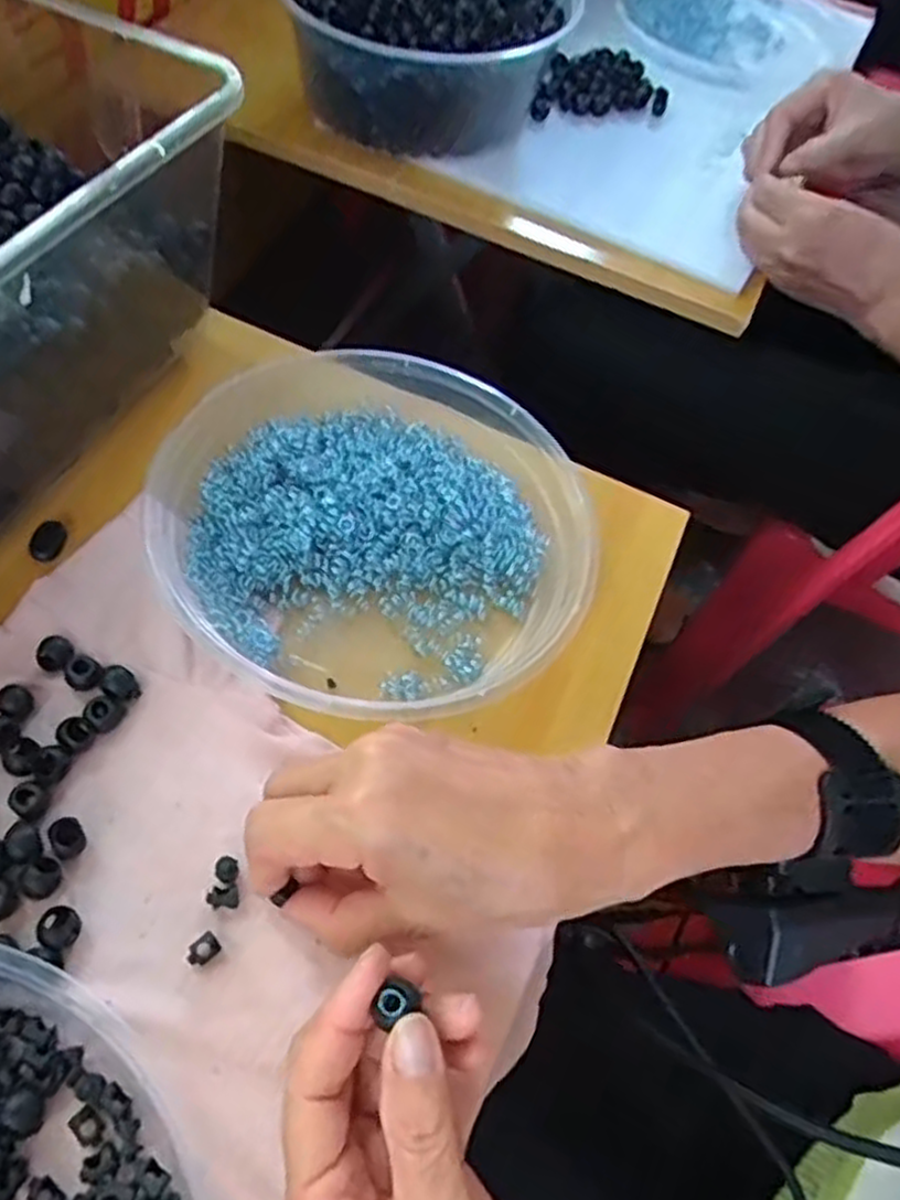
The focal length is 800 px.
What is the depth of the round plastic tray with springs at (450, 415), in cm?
38.4
